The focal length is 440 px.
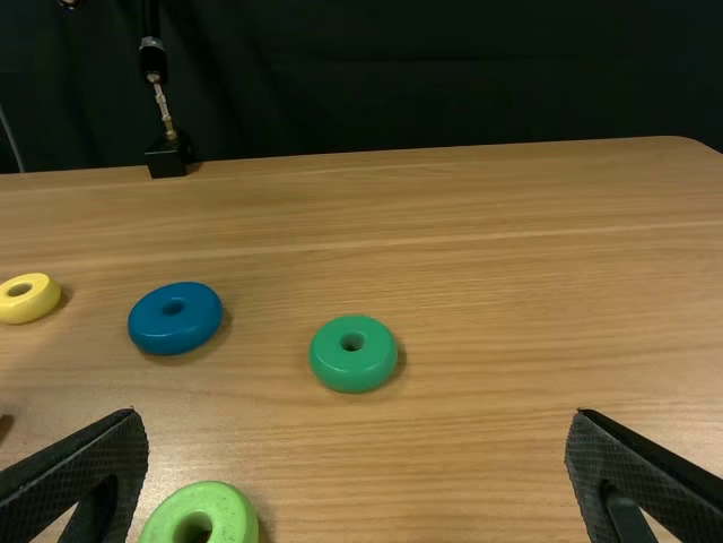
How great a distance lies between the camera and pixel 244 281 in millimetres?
380

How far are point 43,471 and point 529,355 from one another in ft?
0.930

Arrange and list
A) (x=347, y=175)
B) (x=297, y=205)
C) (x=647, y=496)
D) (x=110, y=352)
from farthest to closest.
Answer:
1. (x=347, y=175)
2. (x=297, y=205)
3. (x=110, y=352)
4. (x=647, y=496)

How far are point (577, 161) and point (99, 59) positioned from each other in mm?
675

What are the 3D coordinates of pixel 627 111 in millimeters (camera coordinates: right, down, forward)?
(415, -246, 659)

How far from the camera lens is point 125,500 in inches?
3.46

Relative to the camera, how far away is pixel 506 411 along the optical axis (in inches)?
10.31

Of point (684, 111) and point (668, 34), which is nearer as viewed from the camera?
point (668, 34)

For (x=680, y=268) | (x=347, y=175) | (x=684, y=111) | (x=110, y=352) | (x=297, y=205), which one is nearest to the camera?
(x=110, y=352)

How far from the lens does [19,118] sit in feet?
2.227

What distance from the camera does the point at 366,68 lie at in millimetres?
646

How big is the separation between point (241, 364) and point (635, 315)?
28.8 cm

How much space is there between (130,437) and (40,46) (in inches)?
29.79

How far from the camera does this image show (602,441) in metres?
0.080

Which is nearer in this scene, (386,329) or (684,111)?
(386,329)

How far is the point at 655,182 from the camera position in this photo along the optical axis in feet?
1.607

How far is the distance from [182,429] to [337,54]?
56.3 centimetres

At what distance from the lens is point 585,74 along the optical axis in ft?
2.080

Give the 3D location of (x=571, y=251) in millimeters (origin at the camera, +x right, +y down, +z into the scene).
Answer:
(194, -19, 390)

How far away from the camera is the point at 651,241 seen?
15.63 inches

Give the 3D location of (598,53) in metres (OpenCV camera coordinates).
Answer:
(0.348, -0.313, 0.618)

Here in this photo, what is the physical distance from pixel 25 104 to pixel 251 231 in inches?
19.95

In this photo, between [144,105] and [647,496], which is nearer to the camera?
[647,496]
